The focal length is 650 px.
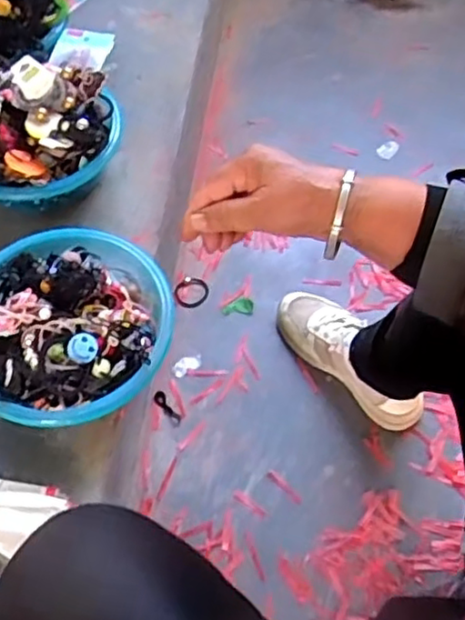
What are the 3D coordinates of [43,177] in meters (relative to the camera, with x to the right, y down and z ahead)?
(-0.225, -0.158, 0.761)

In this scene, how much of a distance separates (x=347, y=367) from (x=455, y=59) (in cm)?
74.6

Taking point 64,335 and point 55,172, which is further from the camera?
point 55,172

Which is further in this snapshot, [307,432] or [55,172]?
[307,432]

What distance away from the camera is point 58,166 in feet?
2.596

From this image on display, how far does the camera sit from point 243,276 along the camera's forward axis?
100.0cm

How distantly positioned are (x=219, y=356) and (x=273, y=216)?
1.730ft

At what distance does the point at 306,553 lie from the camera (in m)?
0.805

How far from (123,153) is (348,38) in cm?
63.9

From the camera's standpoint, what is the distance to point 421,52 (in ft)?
4.184

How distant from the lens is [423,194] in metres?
0.425

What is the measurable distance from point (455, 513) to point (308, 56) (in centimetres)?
89.3

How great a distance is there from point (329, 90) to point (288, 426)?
0.694 meters

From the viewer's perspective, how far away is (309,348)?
931 millimetres

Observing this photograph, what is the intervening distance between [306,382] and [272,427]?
0.086 meters

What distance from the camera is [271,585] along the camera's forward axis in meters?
0.776

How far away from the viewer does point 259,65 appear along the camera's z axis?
1260 mm

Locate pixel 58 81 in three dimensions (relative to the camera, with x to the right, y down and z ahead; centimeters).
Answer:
(-21.4, -28.2, 78.4)

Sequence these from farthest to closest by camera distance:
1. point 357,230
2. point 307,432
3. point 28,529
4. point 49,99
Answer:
point 307,432 > point 49,99 > point 28,529 > point 357,230

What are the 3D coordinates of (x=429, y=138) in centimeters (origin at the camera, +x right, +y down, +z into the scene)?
(35.6, -31.1, 117.2)

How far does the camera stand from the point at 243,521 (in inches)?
32.00

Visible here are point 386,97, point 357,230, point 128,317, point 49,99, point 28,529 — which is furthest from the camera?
point 386,97

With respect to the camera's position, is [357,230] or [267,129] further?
[267,129]
